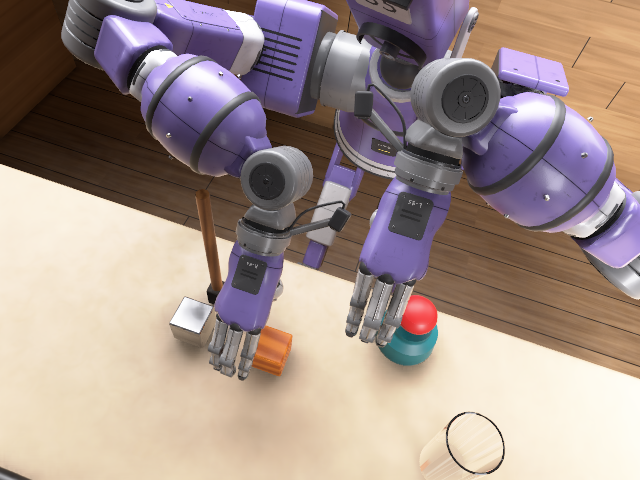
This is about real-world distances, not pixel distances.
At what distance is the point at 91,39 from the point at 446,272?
1.59m

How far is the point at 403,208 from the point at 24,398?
0.57 m

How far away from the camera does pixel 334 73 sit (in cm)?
77.8

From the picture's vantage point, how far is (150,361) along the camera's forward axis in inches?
28.03

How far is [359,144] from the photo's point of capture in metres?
1.05

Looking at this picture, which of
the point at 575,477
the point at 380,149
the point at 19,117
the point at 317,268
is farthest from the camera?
the point at 19,117

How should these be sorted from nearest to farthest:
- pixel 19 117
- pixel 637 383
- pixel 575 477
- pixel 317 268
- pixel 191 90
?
pixel 191 90
pixel 575 477
pixel 637 383
pixel 317 268
pixel 19 117

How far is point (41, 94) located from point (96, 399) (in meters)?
2.05

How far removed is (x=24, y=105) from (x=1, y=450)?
198.3 centimetres

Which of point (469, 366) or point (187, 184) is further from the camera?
point (187, 184)

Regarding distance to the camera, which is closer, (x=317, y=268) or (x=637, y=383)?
(x=637, y=383)

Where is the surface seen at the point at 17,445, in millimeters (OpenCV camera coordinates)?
(-386, 262, 635)

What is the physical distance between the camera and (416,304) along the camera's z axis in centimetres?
68.9

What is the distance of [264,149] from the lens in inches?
22.28

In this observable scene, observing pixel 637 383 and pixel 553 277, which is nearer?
pixel 637 383

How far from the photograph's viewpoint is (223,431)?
0.67m

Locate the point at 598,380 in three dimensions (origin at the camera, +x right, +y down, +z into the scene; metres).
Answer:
(0.423, 0.214, 0.757)

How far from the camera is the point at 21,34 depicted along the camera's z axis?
2046 mm

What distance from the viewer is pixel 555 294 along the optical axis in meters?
1.92

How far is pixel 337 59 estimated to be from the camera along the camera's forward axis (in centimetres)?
77.3

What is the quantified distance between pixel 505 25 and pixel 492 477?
1.54 meters

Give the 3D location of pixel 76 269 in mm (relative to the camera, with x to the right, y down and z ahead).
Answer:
(-383, 46, 784)

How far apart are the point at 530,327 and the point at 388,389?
130.4cm
